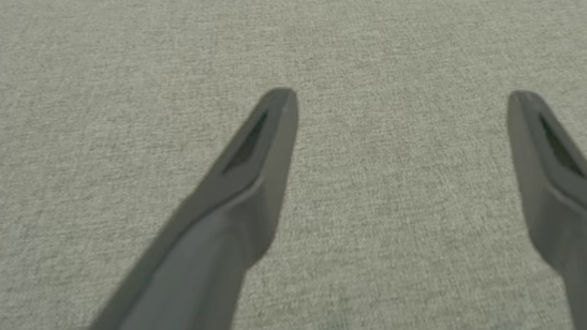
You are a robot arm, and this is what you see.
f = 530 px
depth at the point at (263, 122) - 9.9 cm
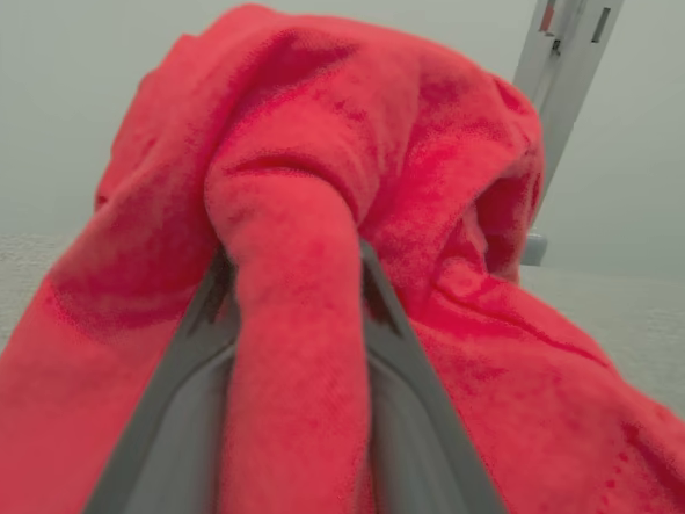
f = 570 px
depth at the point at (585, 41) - 59.3 cm
